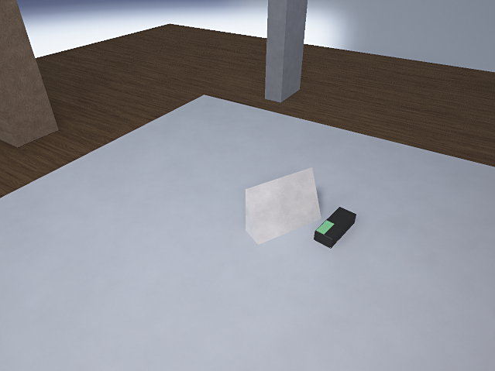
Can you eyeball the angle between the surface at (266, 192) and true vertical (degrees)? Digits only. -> 25
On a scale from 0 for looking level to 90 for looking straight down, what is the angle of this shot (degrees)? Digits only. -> 35
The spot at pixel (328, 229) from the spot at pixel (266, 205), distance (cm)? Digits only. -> 8.9
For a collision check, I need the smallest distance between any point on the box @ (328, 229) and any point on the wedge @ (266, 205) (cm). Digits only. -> 1.5
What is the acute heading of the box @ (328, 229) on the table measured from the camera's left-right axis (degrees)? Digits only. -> 50
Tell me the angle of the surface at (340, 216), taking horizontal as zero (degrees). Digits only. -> 0
